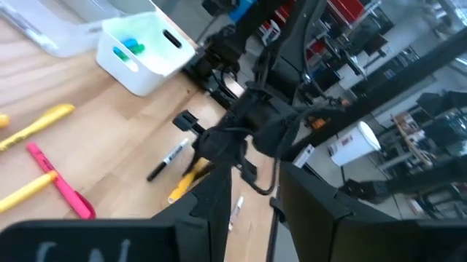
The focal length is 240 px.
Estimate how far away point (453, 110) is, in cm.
423.0
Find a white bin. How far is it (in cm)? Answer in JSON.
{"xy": [357, 144], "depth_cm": 317.1}
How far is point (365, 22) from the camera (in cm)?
378.0
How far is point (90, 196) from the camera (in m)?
0.327
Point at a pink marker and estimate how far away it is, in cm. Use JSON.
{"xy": [80, 204], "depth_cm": 30.5}
